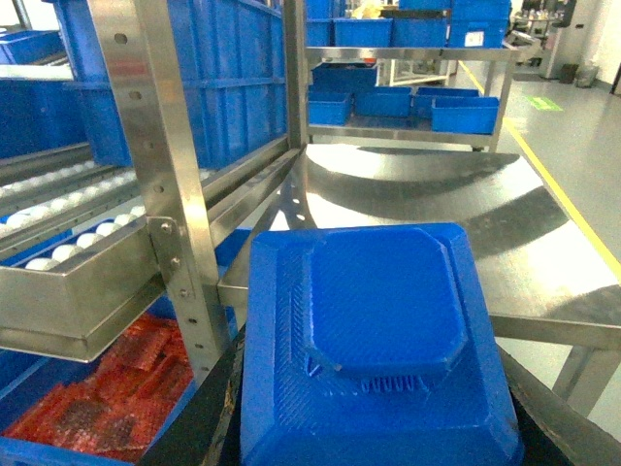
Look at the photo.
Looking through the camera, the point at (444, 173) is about 35.3 inches away.
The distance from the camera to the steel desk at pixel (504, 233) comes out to 25.7 inches.
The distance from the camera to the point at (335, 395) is 2.4 inches.
